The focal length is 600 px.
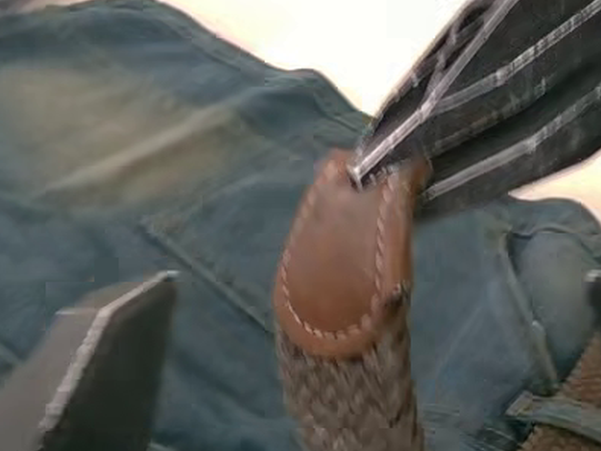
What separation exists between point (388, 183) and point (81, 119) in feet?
0.876

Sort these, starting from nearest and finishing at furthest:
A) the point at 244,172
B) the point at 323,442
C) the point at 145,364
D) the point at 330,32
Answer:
the point at 145,364 → the point at 323,442 → the point at 244,172 → the point at 330,32

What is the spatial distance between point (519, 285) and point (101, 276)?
17.5cm

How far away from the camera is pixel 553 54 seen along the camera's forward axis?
0.100 m

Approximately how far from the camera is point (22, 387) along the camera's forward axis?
2.67 inches

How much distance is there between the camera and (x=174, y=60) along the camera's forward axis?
0.381m

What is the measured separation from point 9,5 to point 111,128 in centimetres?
16.3

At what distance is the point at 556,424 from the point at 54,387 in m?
0.181

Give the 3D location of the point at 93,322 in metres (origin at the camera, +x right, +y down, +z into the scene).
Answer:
(-0.027, 0.012, 0.078)

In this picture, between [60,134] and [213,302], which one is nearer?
[213,302]

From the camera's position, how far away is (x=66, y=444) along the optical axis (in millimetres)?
64

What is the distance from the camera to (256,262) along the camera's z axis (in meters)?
0.259

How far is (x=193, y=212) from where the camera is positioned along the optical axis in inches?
10.99

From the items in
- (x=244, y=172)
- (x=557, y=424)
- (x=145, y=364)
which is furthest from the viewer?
(x=244, y=172)

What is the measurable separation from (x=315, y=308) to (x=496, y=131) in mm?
44

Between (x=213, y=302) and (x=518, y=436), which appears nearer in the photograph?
(x=518, y=436)

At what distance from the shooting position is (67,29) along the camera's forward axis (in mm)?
386

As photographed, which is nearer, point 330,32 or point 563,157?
point 563,157

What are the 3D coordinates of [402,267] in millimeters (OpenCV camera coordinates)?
(16, 7, 94)

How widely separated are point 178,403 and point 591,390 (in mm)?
148

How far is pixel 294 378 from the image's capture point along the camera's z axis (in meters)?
0.103

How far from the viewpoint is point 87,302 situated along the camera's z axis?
0.083 m

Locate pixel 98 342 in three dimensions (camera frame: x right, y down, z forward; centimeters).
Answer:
(-2.5, 1.4, 7.4)
